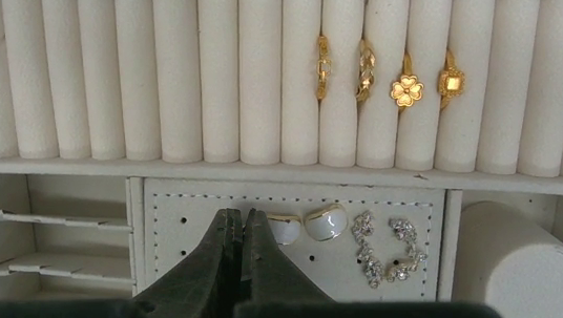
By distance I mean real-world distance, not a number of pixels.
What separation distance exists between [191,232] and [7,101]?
80 millimetres

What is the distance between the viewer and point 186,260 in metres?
0.099

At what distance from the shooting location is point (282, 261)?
0.322ft

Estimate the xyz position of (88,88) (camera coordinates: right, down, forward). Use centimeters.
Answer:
(-6.7, -2.5, 15.6)

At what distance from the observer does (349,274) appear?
157 millimetres

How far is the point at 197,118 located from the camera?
0.512ft

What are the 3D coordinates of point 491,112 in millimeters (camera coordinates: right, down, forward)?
(68, -15, 151)

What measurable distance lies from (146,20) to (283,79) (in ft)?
0.163

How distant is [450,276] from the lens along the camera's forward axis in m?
0.153

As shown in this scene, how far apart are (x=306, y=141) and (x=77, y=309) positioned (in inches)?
4.98

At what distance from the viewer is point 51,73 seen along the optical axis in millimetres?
155

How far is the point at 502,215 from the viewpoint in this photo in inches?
6.60

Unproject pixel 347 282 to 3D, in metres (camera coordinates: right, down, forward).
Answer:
(0.022, 0.043, 0.157)

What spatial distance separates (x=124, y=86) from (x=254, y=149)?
0.050m

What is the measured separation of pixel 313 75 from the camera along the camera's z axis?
15.1 centimetres

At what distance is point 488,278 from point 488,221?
2.6 cm

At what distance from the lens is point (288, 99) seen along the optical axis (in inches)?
6.03
